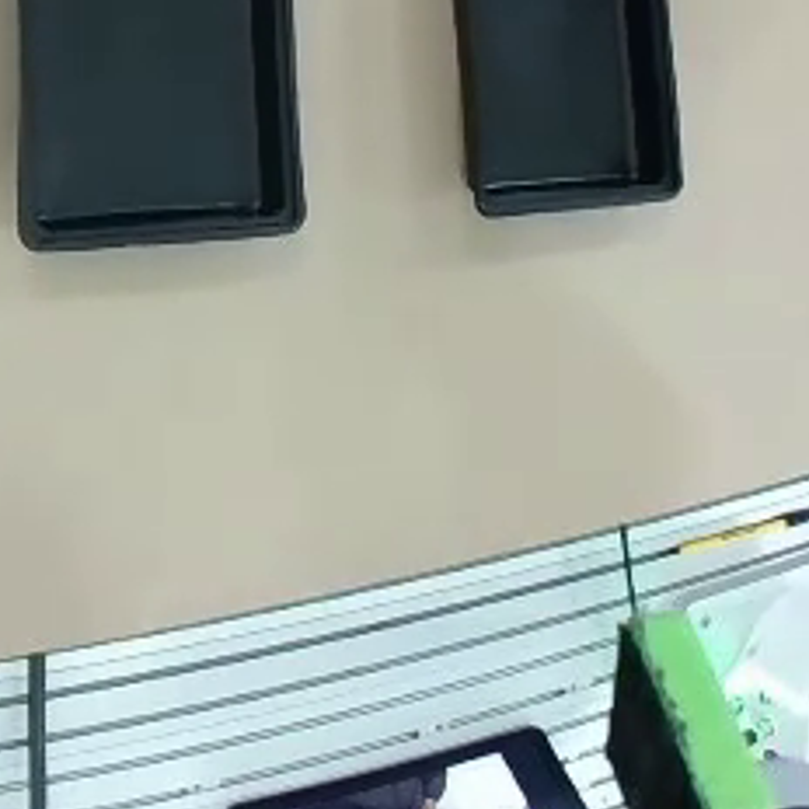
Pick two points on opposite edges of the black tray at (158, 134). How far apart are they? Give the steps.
Actual span ≈ 13.0 cm
Edge pixels: (24, 45), (292, 37)
Span in pixels = √((292 − 24)² + (45 − 37)²) = 268 px
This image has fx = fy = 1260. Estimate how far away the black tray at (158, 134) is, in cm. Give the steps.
Distance = focal length × actual span ÷ span in pixels = 1260 × 13.0 ÷ 268 = 61.1 cm
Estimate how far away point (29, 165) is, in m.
0.561
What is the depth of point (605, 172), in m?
0.705
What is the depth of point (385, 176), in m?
0.655
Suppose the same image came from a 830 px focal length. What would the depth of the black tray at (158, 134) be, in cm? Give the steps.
Distance = focal length × actual span ÷ span in pixels = 830 × 13.0 ÷ 268 = 40.3 cm
